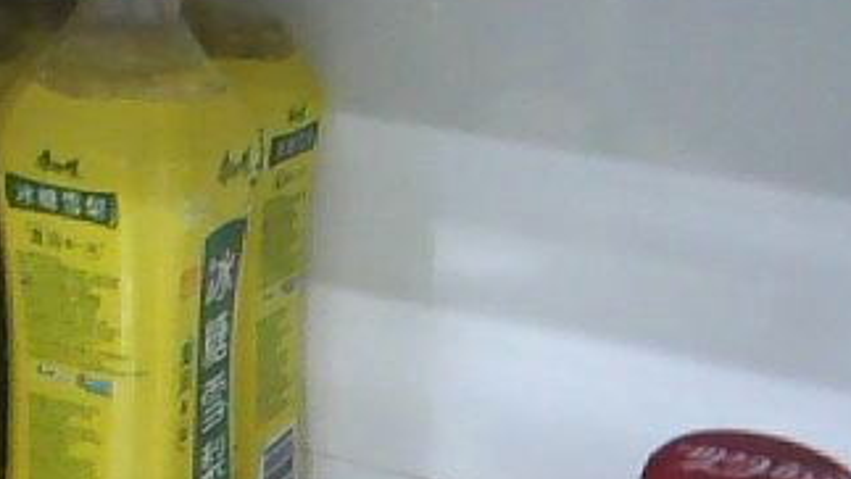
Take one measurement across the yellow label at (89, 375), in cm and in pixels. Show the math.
True size: about 6.0 cm
Opposite edges: (11, 373), (232, 380)
Size in pixels = sqrt((232 - 11)^2 + (380 - 373)^2) = 221 px
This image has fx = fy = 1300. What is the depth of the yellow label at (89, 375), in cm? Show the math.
Depth = focal length * true size / size in pixels = 1300 * 6.0 / 221 = 35.3 cm
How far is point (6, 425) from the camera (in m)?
0.375
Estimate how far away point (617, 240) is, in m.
0.429
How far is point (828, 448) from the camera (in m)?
0.434
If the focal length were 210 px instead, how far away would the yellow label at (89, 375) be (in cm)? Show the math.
Depth = focal length * true size / size in pixels = 210 * 6.0 / 221 = 5.7 cm
